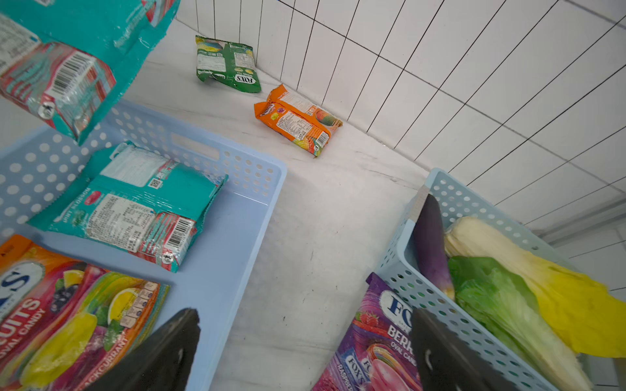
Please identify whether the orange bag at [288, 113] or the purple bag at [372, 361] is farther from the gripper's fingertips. The orange bag.
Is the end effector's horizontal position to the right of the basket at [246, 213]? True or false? True.
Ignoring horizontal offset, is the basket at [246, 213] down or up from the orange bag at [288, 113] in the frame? Down.
